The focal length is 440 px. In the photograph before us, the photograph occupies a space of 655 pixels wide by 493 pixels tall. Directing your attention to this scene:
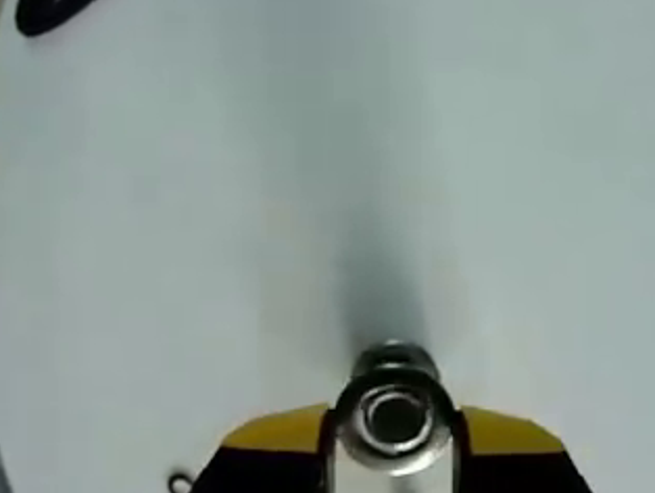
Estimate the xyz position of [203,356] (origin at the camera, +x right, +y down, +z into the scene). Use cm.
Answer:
(-5.9, 5.2, 19.9)

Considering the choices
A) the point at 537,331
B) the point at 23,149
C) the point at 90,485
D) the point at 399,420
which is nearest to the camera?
the point at 399,420

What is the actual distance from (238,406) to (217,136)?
0.129m

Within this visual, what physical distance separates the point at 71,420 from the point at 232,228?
0.485 feet

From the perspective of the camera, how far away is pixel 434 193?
192mm

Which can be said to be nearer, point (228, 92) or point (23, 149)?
point (228, 92)

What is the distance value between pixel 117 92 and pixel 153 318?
128mm

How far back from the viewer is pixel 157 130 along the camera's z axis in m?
0.217

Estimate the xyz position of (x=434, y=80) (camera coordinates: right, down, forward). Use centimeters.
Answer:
(5.1, -8.0, 19.8)

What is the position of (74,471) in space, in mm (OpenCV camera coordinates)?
(-151, 131, 204)

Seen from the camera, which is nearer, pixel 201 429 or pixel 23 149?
pixel 201 429

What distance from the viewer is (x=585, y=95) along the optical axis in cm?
18.7

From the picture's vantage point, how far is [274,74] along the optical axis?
0.690ft

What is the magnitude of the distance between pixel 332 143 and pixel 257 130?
0.038m

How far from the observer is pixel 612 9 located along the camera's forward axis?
18.9cm

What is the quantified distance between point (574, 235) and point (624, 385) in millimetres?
78

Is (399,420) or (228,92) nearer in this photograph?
(399,420)

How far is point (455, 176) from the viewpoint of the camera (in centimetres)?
19.2

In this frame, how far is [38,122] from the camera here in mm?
233

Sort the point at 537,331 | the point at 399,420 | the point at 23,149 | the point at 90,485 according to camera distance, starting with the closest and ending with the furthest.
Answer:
the point at 399,420 → the point at 537,331 → the point at 90,485 → the point at 23,149

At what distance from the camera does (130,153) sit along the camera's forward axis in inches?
8.58

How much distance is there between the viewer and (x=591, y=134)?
0.184m

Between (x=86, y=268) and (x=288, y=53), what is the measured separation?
0.511 ft
